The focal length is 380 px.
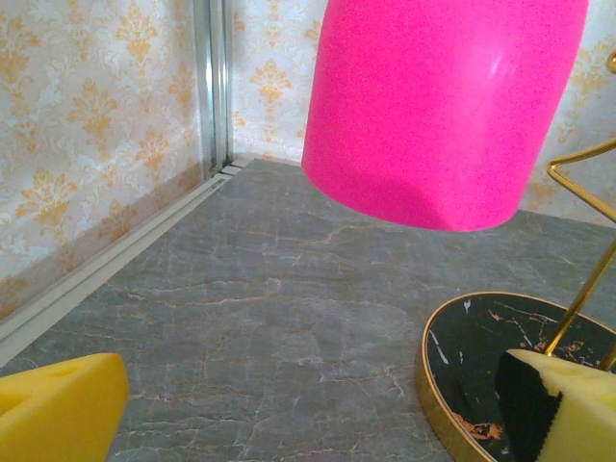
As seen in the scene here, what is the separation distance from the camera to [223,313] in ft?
0.891

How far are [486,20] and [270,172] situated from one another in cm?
41.1

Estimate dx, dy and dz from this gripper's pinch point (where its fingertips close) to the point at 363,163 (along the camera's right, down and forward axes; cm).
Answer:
(1.7, -5.6, 2.2)

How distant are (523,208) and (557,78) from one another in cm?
41.3

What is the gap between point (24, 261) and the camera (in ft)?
1.048

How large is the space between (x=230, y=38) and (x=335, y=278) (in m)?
0.356

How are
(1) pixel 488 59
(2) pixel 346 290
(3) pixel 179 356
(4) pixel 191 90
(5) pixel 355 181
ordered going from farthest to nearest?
(4) pixel 191 90, (2) pixel 346 290, (3) pixel 179 356, (5) pixel 355 181, (1) pixel 488 59

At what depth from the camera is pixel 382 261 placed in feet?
1.116

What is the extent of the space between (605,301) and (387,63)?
0.332m

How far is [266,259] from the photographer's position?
0.331m

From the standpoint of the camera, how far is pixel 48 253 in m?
0.339

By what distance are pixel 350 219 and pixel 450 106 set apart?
30.2 centimetres

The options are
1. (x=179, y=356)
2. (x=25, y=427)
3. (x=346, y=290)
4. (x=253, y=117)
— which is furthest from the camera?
(x=253, y=117)

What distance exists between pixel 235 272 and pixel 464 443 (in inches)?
7.81

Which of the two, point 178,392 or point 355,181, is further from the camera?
point 178,392

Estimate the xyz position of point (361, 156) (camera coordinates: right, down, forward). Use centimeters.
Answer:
(1.8, -2.3, 11.5)

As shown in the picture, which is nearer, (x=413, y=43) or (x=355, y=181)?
(x=413, y=43)

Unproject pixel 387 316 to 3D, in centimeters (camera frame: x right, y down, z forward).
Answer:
(6.3, 6.3, 28.2)

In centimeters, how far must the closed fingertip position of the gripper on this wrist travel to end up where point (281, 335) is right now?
16.9

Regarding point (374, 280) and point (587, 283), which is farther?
point (374, 280)

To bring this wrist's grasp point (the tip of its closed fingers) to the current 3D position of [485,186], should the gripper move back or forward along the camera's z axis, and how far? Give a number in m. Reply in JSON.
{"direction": "forward", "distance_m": 0.019}

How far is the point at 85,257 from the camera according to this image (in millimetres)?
379

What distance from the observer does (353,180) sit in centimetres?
12.0

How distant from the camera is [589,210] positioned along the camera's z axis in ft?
1.445

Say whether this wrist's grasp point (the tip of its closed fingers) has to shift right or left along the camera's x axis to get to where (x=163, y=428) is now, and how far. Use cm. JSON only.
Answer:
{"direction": "left", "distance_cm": 7.5}

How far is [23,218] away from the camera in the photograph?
0.310 metres

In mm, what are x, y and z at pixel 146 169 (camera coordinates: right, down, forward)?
(-182, -72, 439)
